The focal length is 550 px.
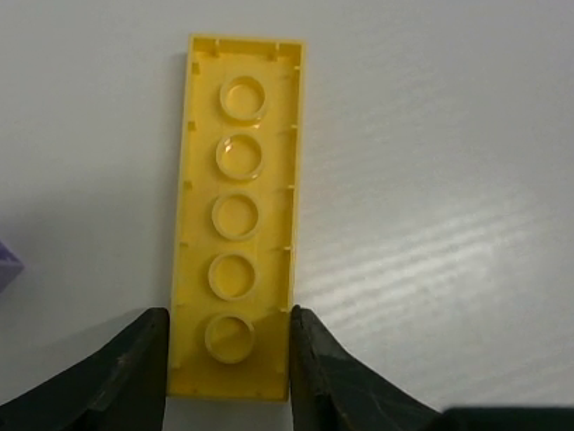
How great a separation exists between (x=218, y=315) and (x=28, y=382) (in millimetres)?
56

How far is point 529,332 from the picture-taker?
6.26 inches

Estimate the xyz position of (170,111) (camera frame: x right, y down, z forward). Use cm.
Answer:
(-3.3, -2.9, 15.6)

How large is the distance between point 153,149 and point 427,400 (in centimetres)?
10.4

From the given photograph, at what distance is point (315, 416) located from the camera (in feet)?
0.263

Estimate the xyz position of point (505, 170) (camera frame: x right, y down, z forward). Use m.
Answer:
(0.063, -0.013, 0.165)

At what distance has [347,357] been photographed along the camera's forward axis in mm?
105

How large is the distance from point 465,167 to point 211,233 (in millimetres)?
76

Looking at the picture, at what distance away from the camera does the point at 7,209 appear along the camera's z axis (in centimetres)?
14.6

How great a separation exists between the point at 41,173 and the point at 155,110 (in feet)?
0.119

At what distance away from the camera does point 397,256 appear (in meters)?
0.157

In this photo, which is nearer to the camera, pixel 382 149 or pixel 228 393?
pixel 228 393

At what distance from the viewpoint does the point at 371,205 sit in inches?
6.25

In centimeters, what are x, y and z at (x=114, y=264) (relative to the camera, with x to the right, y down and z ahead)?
(-4.8, 1.3, 14.8)

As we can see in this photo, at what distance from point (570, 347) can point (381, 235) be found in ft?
0.209

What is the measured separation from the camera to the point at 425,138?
164mm

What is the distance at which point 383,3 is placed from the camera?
0.168 metres

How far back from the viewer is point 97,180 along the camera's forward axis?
0.150 metres

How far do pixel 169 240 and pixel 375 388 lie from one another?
8.0cm
